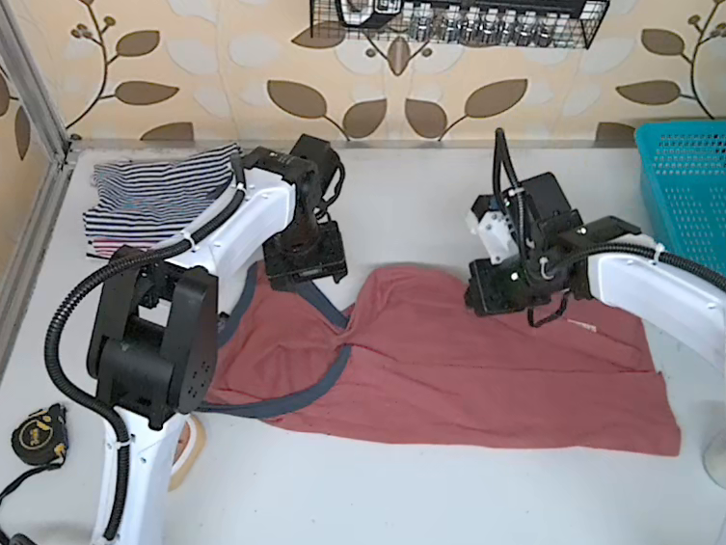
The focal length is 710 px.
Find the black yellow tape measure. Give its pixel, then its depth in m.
(42, 437), 0.875 m
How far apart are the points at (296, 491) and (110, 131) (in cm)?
70.5
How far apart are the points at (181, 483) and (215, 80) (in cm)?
62.0
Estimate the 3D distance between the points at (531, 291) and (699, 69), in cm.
59.4
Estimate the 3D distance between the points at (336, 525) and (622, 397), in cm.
40.9
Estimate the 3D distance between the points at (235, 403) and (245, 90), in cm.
52.2
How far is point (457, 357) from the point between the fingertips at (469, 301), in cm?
8.4
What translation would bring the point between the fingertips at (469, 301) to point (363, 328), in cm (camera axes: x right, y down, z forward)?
-14.1, 4.3, 4.2
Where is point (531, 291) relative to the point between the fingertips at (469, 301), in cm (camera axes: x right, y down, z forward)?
4.7, -2.8, -14.6
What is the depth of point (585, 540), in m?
0.85
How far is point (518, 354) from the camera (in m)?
0.97
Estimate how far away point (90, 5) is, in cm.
105.5
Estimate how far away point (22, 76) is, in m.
1.12
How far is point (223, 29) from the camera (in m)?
1.09
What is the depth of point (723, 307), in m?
0.55
